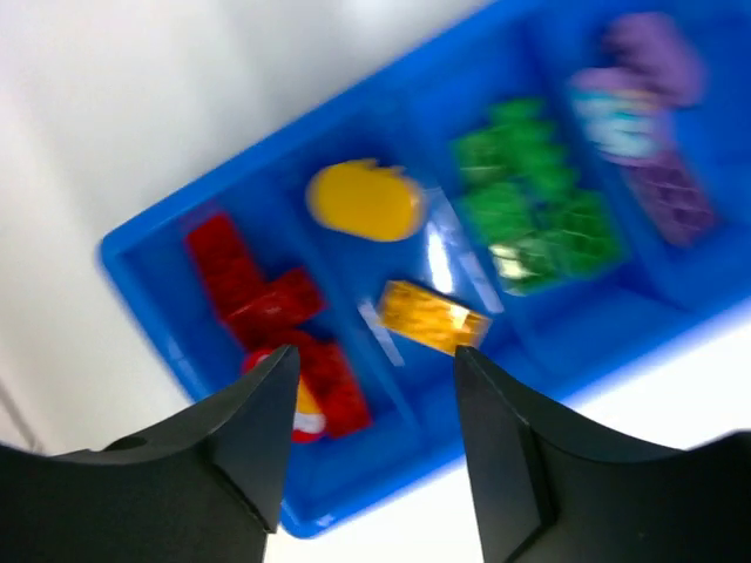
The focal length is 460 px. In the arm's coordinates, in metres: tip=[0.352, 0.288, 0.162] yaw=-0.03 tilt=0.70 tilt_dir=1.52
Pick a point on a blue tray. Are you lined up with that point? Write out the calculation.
Blue tray: at (567, 334)
Spot straight below the gripper: (372, 281)
Offset right in the image ≈ 0.122 m
Offset up in the image ≈ -0.030 m
Image right, in the arm's axes = (cos(yaw), sin(yaw)) = (cos(-0.03), sin(-0.03)) = (1.000, -0.030)
Image up, in the arm's axes = (-sin(yaw), cos(yaw)) = (0.030, 1.000)
Move = offset right · image right + offset up · image up = 0.122 · (1.000, -0.030) + (-0.030) · (0.030, 1.000) = (0.121, -0.034) m
New position = tip + move = (0.352, 0.288) + (0.121, -0.034) = (0.473, 0.254) m
Length of the move = √(0.121² + (-0.034)²) = 0.126 m
Lined up (within 0.02 m)? 0.126 ≥ 0.02, so no
